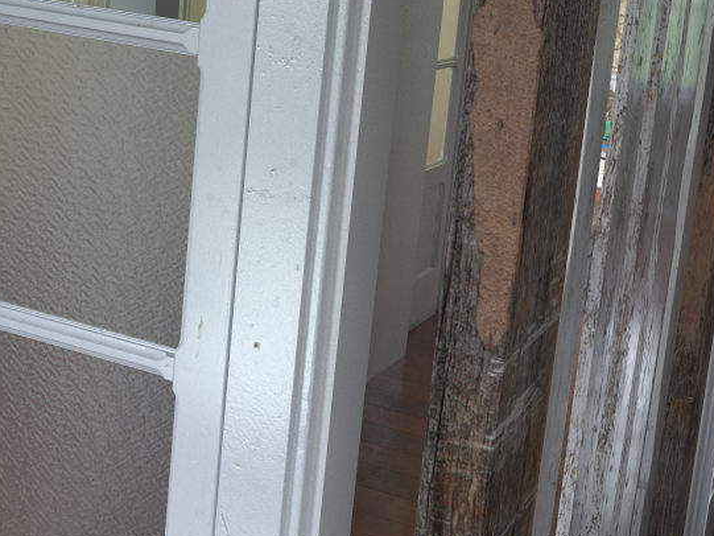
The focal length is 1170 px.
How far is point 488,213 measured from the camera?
104 cm

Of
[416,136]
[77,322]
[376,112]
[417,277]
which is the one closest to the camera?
[376,112]

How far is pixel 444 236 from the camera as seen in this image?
212 inches

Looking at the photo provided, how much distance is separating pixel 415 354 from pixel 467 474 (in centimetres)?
385

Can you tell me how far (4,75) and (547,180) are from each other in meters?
0.88

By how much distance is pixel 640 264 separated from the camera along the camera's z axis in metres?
1.79

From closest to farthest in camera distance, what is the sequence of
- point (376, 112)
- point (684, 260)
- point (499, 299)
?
point (499, 299) < point (376, 112) < point (684, 260)

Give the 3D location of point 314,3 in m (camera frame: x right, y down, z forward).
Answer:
(-0.05, -0.31, 1.36)

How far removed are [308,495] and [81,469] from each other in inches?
13.9

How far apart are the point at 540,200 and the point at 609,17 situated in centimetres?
37

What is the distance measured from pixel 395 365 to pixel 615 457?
9.62 ft

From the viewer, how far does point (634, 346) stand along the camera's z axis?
1869mm

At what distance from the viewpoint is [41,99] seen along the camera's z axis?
1.61 metres

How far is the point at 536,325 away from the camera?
3.74 feet

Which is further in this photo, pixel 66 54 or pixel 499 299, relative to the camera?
pixel 66 54

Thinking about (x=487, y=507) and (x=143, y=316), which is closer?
(x=487, y=507)

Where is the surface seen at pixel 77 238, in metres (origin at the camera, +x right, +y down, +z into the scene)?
(-0.37, -0.04, 1.63)

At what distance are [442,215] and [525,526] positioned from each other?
4050mm

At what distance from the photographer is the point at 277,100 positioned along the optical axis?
1.41 meters

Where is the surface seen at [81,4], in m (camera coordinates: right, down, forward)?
(-0.36, -0.35, 1.54)

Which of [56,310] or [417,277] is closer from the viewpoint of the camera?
[56,310]

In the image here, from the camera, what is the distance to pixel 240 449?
1.55 metres

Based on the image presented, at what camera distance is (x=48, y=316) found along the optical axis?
168 centimetres
